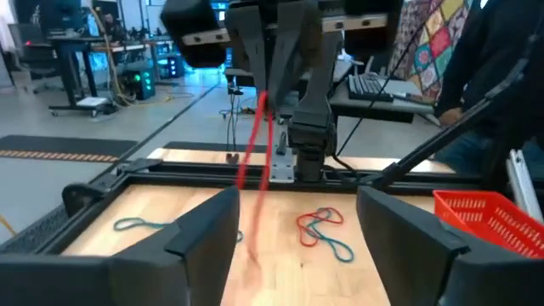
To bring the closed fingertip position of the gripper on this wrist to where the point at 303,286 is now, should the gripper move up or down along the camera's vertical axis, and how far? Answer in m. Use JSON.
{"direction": "down", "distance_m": 0.144}

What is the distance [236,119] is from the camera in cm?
368.3

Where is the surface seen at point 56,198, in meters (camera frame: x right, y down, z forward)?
(-1.564, 0.307, 1.956)

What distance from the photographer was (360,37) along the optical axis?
234 millimetres

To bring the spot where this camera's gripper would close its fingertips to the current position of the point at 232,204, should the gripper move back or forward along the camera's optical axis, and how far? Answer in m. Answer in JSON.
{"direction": "back", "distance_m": 0.019}

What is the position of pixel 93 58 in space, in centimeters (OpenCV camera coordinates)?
(-272.5, -147.3, 411.8)

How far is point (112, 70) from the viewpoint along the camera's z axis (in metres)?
4.04

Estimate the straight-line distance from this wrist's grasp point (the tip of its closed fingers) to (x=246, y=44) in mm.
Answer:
140

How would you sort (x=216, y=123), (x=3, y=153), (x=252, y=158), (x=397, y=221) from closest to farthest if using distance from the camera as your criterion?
(x=397, y=221) < (x=252, y=158) < (x=3, y=153) < (x=216, y=123)

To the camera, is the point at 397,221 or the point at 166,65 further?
the point at 166,65

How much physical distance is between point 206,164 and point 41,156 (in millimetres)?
2797

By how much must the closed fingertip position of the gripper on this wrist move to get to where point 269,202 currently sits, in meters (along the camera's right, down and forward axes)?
(-0.018, 0.068, 0.399)

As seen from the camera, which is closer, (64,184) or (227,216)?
(227,216)

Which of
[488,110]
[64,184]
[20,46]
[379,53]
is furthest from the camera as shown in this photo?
[20,46]

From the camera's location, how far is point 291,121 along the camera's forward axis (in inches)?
19.84

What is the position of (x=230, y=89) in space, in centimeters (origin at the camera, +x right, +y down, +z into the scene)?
(-18.6, -28.3, 118.0)

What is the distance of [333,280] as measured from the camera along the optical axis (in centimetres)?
35.1

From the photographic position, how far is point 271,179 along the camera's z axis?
1.778 feet

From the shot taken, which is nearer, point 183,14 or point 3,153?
point 183,14

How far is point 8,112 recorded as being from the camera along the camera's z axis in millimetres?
3743

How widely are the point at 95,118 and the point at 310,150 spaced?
3952 mm

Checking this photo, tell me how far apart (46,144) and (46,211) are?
4.530 feet

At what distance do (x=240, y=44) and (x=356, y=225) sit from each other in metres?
0.35

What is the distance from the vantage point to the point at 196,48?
256 millimetres

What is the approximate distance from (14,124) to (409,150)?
179.57 inches

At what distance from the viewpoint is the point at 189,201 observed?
0.51 meters

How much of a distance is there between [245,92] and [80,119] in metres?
3.45
